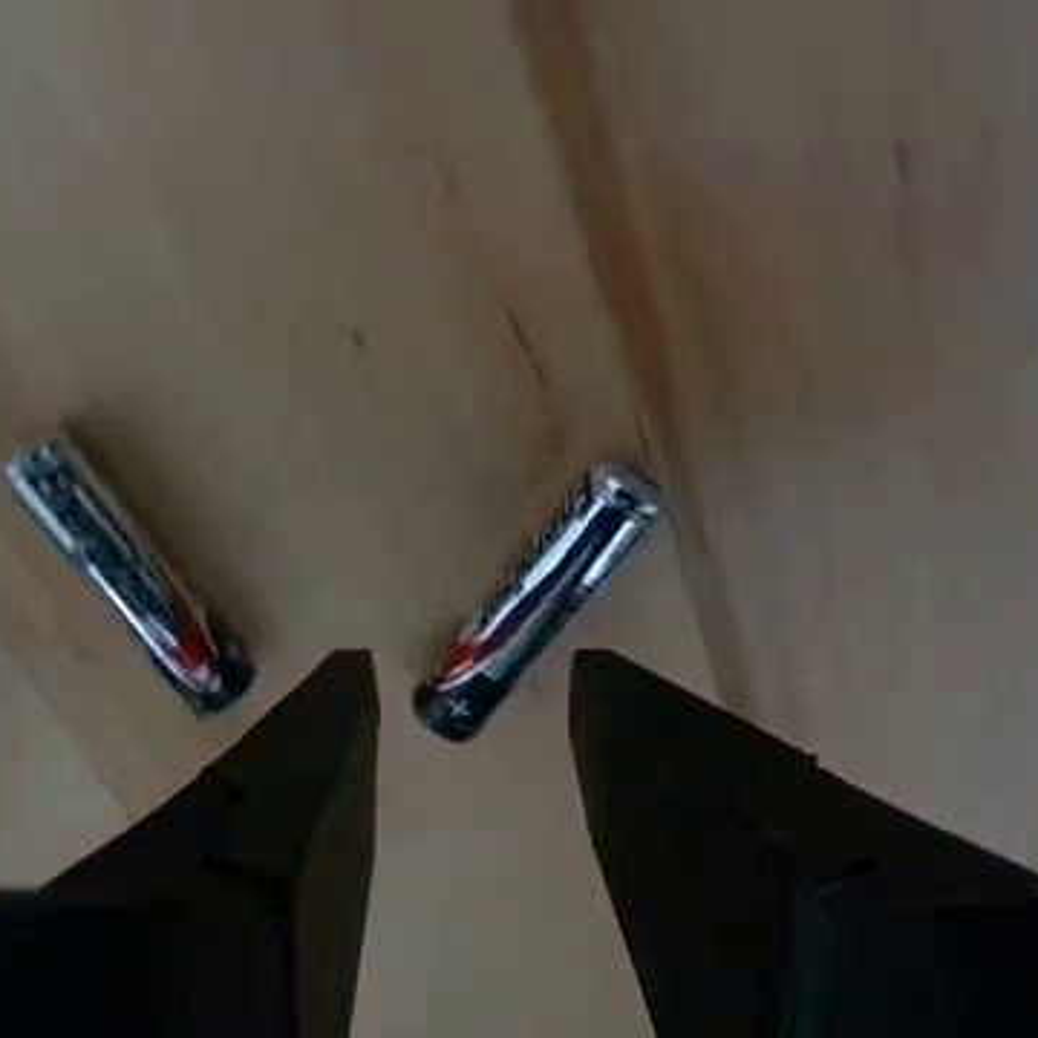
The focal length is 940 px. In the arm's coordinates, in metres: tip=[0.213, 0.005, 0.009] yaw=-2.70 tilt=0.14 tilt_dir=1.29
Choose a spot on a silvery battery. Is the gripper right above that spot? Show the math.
Silvery battery: pixel (589, 537)
Where the gripper would land: (474, 635)
Gap right in the picture ≈ 0.014 m
Gap up in the picture ≈ 0.015 m
Picture right, in the arm's axes = (cos(yaw), sin(yaw)) = (cos(-2.70), sin(-2.70)) = (-0.904, -0.427)
Picture up, in the arm's axes = (-sin(yaw), cos(yaw)) = (0.427, -0.904)
Move = gap right * picture right + gap up * picture up = 0.014 * (-0.904, -0.427) + 0.015 * (0.427, -0.904) = (-0.006, -0.020) m
Target = tip + move = (0.213, 0.005) + (-0.006, -0.020) = (0.207, -0.015) m
Distance to move = sqrt((-0.006)^2 + (-0.020)^2) = 0.021 m
Lined up (within 0.02 m)? 0.021 >= 0.02, so no
